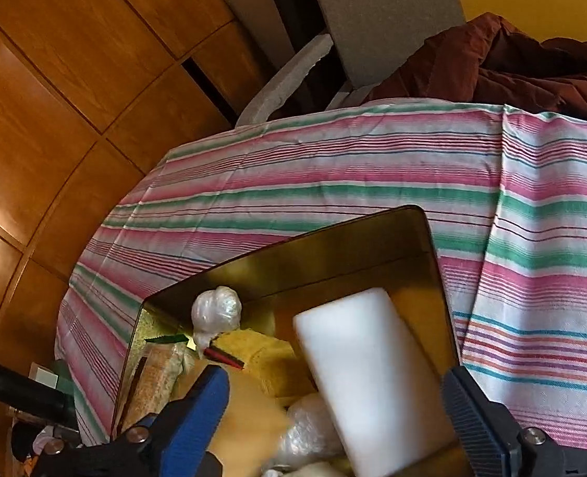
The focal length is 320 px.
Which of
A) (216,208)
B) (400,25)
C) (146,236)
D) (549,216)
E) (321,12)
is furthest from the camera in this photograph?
(321,12)

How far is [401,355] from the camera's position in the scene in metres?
0.148

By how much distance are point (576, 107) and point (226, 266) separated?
40.6 centimetres

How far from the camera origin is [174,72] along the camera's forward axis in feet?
3.171

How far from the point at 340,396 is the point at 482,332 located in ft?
0.308

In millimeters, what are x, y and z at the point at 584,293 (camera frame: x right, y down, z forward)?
(175, 27, 133)

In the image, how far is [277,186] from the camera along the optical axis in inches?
14.66

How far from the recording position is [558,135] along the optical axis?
0.681 feet

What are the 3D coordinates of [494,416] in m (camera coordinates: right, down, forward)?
(0.056, 0.049, 0.067)

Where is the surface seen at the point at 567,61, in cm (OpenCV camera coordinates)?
(33.0, -24.8, 24.9)

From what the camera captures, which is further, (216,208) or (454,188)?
(216,208)

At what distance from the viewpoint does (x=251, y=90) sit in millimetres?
1215

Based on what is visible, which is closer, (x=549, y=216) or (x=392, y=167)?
(x=549, y=216)

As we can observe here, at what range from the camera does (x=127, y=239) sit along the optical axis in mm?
595

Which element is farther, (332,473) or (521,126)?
(521,126)

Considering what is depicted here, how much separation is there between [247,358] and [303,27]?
3.328ft

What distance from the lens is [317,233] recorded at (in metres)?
0.211

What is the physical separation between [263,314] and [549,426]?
0.227 m

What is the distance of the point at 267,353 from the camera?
196mm

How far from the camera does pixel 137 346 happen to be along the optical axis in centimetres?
27.2

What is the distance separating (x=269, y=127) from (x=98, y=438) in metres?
0.514

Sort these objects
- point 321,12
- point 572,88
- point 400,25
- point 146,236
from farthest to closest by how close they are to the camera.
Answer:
1. point 321,12
2. point 400,25
3. point 146,236
4. point 572,88

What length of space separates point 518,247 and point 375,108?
0.256m
